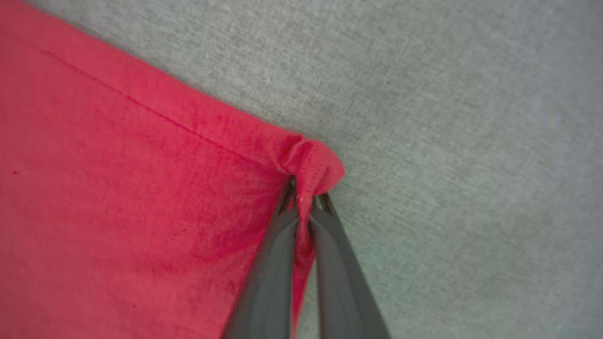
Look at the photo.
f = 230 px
Please tell me the depth of the garment near x=141, y=188 as seen from the camera. (Unit: inches) Leave out the unit.
Answer: 3.5
